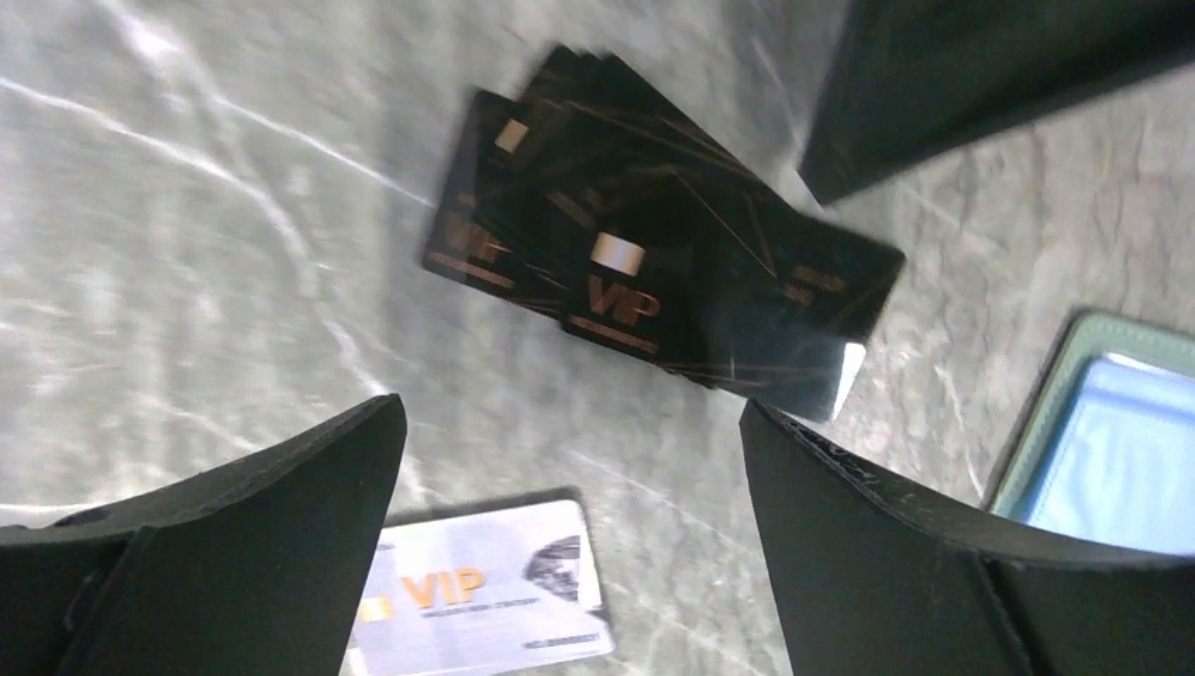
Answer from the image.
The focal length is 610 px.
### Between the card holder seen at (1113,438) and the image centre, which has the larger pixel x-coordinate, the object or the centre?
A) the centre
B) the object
B)

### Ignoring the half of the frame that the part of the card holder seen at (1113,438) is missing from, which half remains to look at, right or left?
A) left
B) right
B)

